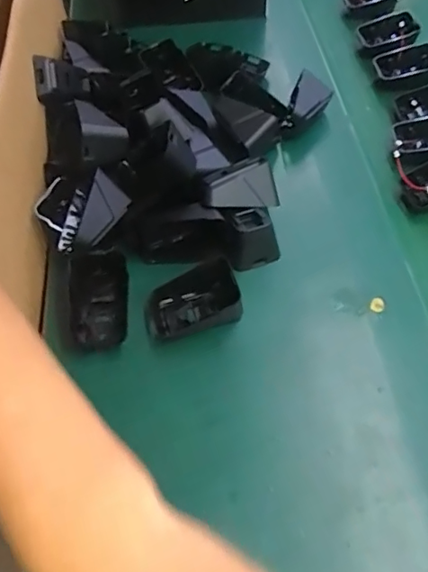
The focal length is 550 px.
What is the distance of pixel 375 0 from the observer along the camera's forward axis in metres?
0.658

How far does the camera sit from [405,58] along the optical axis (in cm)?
58.5

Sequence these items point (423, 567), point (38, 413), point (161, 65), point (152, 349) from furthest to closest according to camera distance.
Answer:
point (161, 65) → point (152, 349) → point (423, 567) → point (38, 413)

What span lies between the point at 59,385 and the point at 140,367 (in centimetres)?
14.2

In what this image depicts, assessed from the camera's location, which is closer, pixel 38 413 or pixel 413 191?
pixel 38 413

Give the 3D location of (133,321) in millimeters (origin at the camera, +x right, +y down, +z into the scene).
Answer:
(-59, 24, 413)

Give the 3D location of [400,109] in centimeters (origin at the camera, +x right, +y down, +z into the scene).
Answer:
(20.2, -19.0, 56.3)

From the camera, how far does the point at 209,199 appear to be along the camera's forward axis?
0.446 meters

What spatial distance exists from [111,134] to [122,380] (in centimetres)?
19.1

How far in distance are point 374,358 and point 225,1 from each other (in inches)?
18.55

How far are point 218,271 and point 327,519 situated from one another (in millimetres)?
184

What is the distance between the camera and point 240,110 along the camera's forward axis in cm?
50.3

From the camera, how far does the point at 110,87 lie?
51.7 cm

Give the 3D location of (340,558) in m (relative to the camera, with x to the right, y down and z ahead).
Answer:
(0.076, 0.161, 0.349)

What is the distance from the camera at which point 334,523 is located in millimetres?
356

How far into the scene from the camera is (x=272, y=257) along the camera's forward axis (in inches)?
18.08

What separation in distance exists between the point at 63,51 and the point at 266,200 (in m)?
0.292

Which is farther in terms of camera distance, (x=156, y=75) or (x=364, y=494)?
(x=156, y=75)

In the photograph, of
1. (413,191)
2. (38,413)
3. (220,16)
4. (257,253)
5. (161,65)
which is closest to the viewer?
(38,413)

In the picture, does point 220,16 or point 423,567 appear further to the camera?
point 220,16

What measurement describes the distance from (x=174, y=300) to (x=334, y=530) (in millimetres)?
189

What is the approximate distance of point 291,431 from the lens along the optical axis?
38.8cm

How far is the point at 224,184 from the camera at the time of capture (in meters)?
0.447
